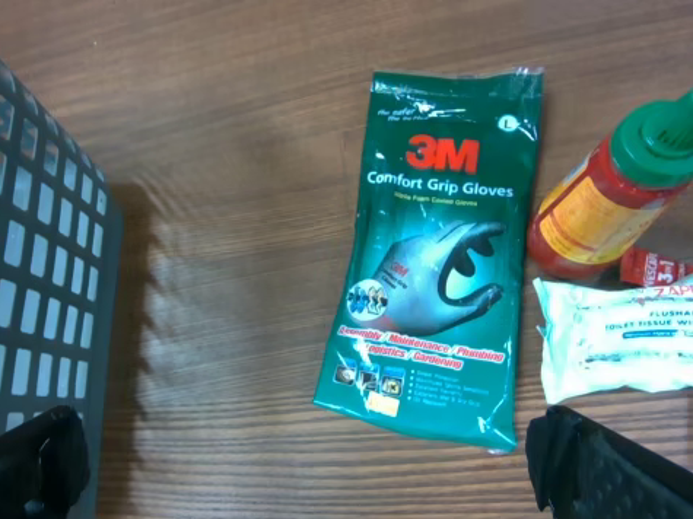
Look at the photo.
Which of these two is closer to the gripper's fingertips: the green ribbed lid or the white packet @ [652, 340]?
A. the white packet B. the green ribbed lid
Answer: B.
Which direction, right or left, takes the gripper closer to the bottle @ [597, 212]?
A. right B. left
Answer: A.
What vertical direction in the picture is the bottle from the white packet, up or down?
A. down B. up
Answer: B.
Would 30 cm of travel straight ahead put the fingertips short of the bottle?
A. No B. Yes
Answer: A.
